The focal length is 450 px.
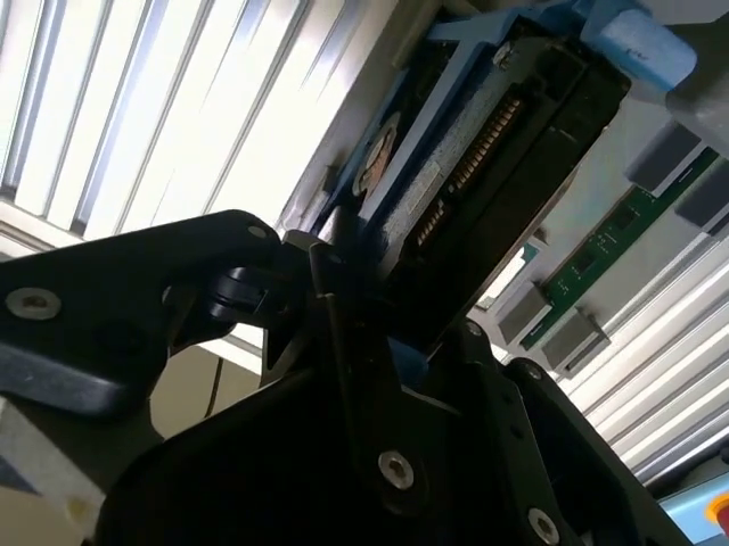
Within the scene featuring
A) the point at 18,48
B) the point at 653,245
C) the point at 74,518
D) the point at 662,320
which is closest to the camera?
the point at 74,518

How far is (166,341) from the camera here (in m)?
0.072

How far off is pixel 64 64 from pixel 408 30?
167mm

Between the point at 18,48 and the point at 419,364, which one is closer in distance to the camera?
the point at 419,364

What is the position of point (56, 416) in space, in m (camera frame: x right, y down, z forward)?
(-0.042, 0.020, 0.061)

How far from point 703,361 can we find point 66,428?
36.3 centimetres

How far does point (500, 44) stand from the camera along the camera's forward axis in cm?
10.9

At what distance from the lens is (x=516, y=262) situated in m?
0.247

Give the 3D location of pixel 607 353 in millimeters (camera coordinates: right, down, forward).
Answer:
(162, 54, 298)

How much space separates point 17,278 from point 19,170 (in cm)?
23.0

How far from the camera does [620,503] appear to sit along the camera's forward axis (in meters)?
0.083

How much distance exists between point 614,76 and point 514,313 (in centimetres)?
19.3

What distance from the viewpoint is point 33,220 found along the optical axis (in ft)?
0.847

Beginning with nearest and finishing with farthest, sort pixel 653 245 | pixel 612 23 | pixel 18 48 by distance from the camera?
pixel 612 23 → pixel 18 48 → pixel 653 245

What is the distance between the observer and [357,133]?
22.9 cm

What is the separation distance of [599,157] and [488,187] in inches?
6.58

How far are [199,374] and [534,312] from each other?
0.730ft

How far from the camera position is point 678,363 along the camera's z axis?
302mm

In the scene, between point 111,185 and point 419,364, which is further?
point 111,185

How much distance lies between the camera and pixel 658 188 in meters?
0.222

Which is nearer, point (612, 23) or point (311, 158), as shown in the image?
point (612, 23)

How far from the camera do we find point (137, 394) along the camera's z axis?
0.211 ft

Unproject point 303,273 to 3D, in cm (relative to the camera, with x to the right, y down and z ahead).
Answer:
(-1.5, 0.0, 11.2)
